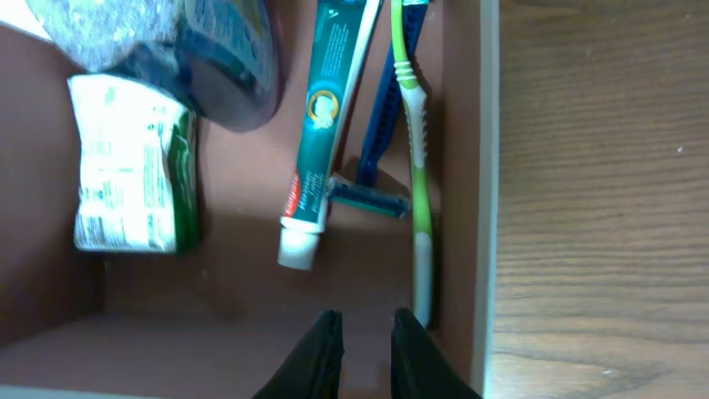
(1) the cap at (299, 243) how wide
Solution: 0.7 inches.
